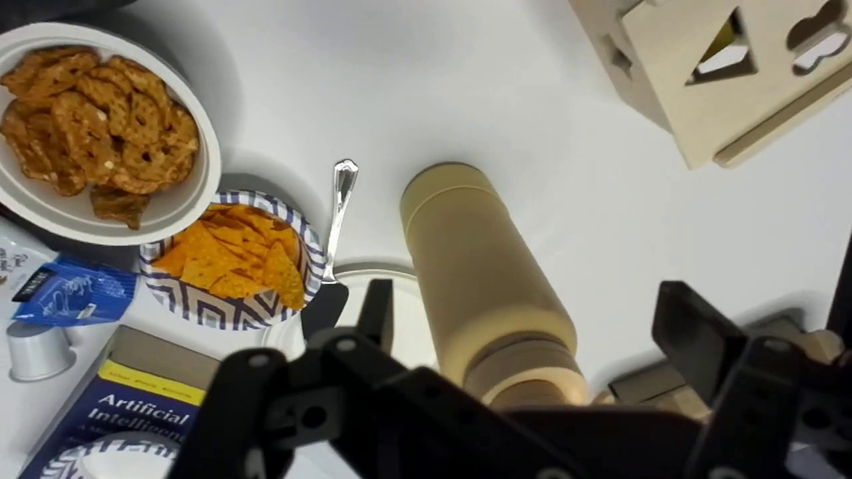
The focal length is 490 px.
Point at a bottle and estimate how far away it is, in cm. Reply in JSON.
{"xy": [488, 273], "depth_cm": 31.6}
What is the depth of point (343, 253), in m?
0.481
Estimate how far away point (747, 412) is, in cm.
8.6
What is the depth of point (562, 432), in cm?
8.9
